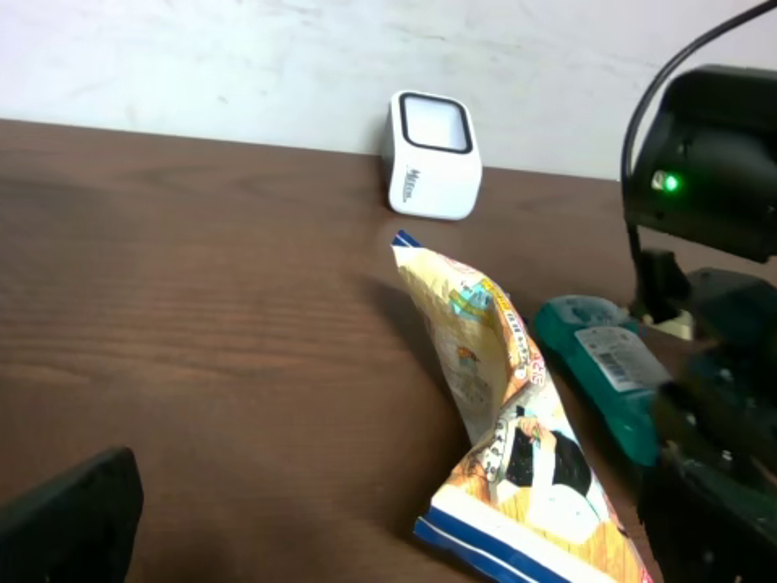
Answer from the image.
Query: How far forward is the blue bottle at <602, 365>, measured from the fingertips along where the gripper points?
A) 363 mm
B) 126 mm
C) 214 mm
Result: C
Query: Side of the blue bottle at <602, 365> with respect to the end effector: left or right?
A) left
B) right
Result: B
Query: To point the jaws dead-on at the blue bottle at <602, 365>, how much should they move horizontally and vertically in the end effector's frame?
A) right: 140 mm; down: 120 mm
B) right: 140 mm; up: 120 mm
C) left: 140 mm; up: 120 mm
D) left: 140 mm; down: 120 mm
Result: A
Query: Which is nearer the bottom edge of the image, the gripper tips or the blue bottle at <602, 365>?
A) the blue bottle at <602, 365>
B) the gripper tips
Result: B
